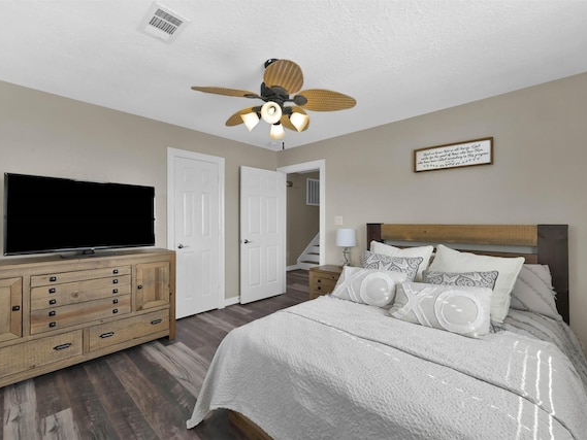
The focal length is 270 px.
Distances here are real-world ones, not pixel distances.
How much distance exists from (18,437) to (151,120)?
2.97m

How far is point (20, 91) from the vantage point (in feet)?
8.18

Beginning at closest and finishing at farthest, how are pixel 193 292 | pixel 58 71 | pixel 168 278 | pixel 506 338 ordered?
pixel 506 338, pixel 58 71, pixel 168 278, pixel 193 292

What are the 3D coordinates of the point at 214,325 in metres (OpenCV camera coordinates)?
(-0.97, 1.29, 3.33)

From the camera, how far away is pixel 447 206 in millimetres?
2806

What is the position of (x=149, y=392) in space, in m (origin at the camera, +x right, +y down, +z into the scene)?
(-1.08, 1.29, 2.06)

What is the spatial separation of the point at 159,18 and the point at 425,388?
93.5 inches

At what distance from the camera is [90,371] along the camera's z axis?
7.72ft

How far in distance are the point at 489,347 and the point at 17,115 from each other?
3996 mm

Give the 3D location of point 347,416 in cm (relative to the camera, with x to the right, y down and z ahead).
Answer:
(22, 81, 111)

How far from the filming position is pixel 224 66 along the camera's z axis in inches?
82.6

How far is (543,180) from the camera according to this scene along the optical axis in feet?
7.45

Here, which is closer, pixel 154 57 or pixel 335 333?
pixel 335 333

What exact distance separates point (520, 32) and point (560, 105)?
3.23 feet

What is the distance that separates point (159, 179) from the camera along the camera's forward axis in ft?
10.9

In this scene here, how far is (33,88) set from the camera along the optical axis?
8.34ft

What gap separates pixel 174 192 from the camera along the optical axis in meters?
3.46

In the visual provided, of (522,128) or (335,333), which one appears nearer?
(335,333)

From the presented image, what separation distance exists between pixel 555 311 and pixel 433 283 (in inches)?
36.0

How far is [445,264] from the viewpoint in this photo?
2226 mm

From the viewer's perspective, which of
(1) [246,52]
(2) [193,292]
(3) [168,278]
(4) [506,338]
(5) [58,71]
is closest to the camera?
(4) [506,338]

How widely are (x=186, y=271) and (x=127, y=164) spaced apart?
146 centimetres

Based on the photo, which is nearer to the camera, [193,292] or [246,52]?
[246,52]
